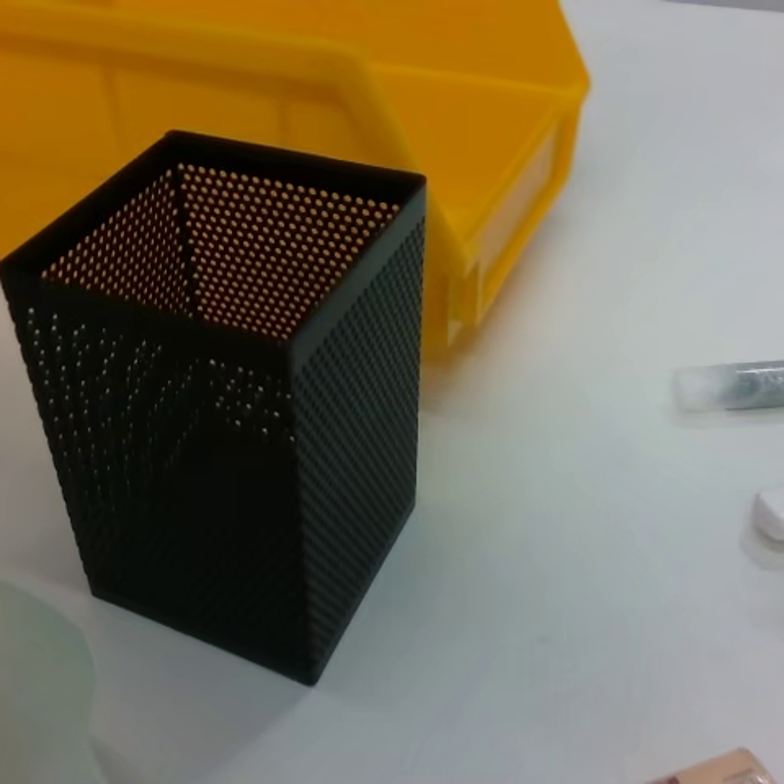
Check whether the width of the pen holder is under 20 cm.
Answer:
yes
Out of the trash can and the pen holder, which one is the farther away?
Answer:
trash can
